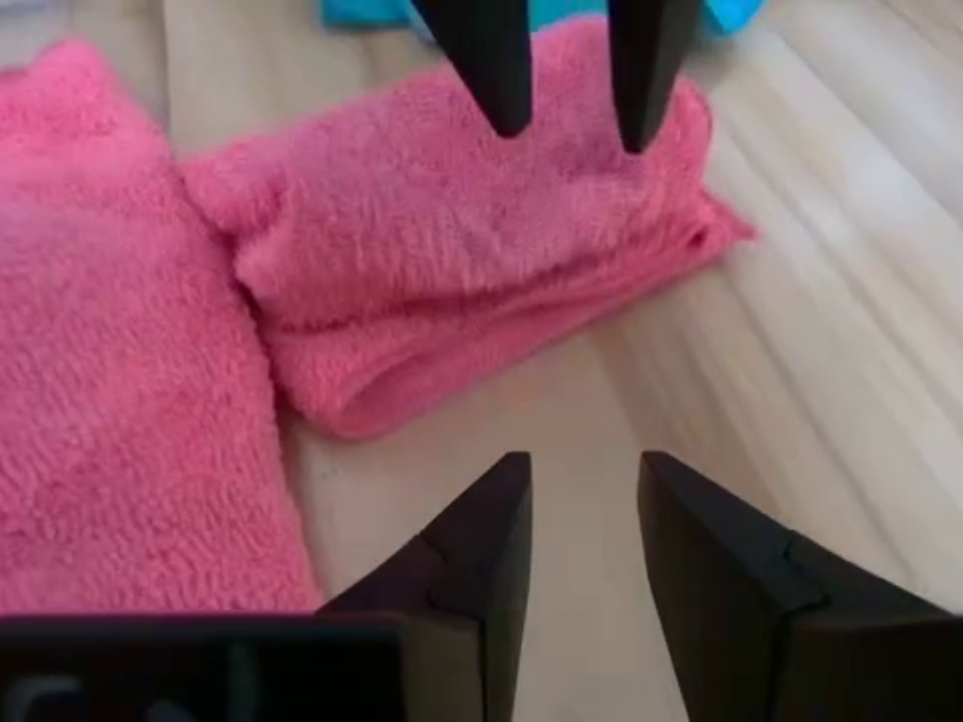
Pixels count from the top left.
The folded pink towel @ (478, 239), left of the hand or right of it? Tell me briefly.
Confirmed: left.
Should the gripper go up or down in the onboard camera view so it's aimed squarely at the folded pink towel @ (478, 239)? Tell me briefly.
Head up to aim at the folded pink towel @ (478, 239).
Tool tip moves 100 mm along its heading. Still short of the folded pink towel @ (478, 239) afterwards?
no
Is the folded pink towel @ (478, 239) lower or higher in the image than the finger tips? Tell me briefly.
In the image, the folded pink towel @ (478, 239) appears higher than the finger tips.
